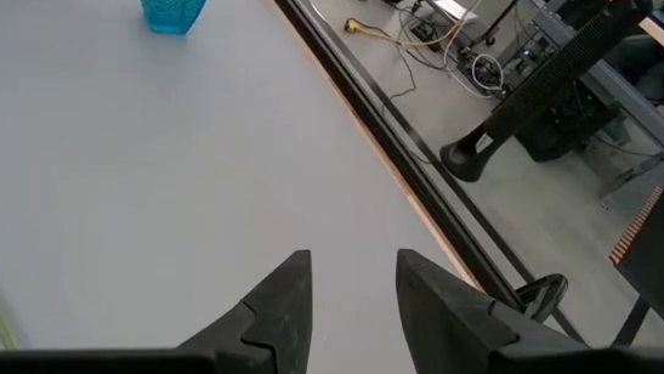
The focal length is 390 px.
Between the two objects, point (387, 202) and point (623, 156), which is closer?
point (387, 202)

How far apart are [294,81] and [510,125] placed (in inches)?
67.83

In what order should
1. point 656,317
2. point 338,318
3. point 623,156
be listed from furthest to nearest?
point 623,156, point 656,317, point 338,318

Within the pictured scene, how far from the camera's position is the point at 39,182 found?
30.3cm

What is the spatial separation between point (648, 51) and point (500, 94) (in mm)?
964

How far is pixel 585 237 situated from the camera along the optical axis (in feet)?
7.608

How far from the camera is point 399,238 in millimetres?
443

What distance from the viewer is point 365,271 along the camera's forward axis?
395 millimetres

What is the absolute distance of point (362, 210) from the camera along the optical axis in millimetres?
443

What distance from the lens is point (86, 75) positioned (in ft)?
1.258

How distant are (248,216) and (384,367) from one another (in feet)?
0.602

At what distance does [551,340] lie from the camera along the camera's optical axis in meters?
0.061

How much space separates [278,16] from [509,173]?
2.135m

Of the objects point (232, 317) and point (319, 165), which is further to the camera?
point (319, 165)

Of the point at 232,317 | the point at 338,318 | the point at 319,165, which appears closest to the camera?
the point at 232,317

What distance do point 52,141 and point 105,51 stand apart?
13.5cm

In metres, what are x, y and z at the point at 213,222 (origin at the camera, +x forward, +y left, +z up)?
(0.351, 0.108, -0.033)

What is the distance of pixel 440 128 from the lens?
2594 mm

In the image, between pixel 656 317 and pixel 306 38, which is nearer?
pixel 306 38

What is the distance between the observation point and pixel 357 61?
2.663m

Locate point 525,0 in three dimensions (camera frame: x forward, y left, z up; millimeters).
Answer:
(3264, -1552, 1498)

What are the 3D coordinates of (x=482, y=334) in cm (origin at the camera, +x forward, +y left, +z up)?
(6.3, -2.4, -2.4)

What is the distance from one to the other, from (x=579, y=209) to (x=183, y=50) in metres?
2.662
